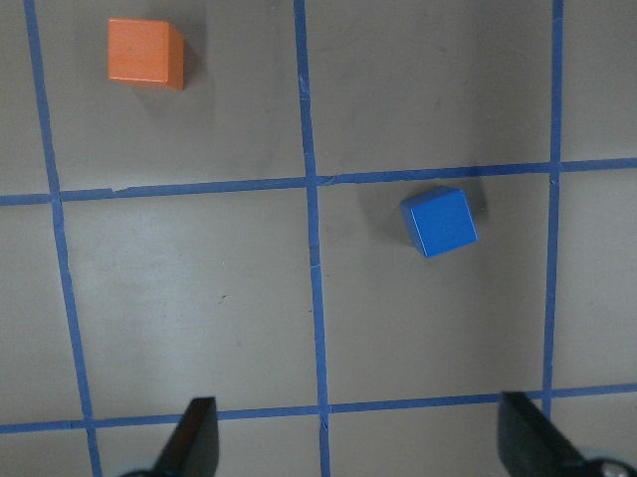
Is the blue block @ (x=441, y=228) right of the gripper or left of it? Right.
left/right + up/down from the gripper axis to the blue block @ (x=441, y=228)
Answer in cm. 9.2 cm right and 4.0 cm up.
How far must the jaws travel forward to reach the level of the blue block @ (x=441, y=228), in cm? Around 24.9 cm.
